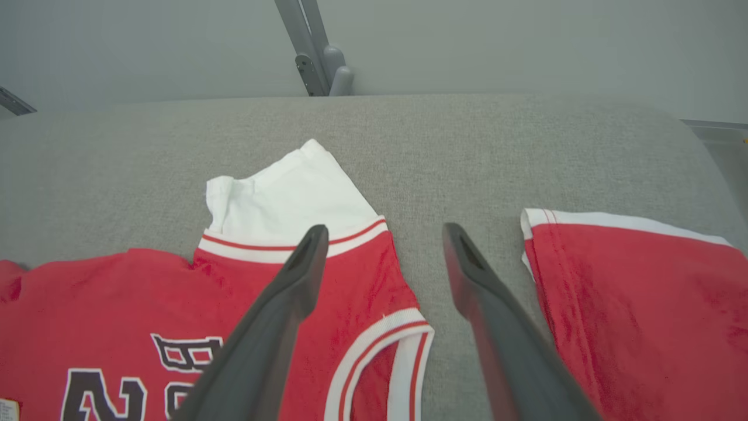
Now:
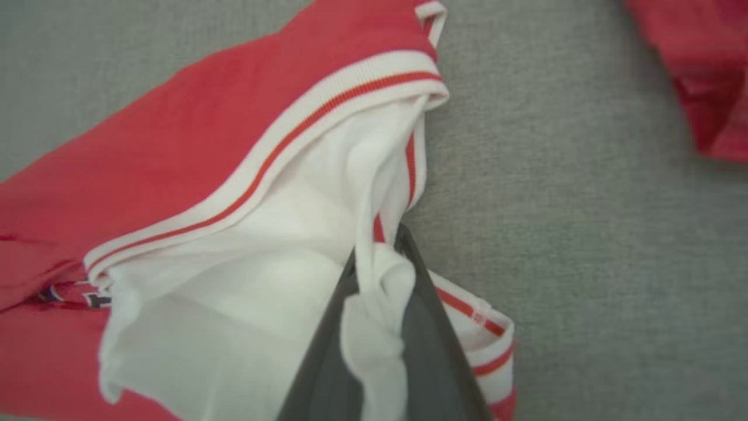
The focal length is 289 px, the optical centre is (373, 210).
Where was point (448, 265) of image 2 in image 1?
out of view
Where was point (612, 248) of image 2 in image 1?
out of view
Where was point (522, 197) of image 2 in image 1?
out of view
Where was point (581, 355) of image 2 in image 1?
out of view
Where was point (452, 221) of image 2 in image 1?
out of view
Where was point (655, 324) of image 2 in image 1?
out of view
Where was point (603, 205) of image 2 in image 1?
out of view
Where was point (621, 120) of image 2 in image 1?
out of view
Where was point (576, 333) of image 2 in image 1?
out of view
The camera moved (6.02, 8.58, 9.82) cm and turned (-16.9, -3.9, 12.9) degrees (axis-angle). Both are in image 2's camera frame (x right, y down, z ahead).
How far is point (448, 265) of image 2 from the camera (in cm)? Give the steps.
In image 1: out of view, so can't triangulate
Depth by eye ~ 10.6 cm
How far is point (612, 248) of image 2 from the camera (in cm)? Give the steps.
In image 1: out of view, so can't triangulate
Depth by eye ~ 9.6 cm
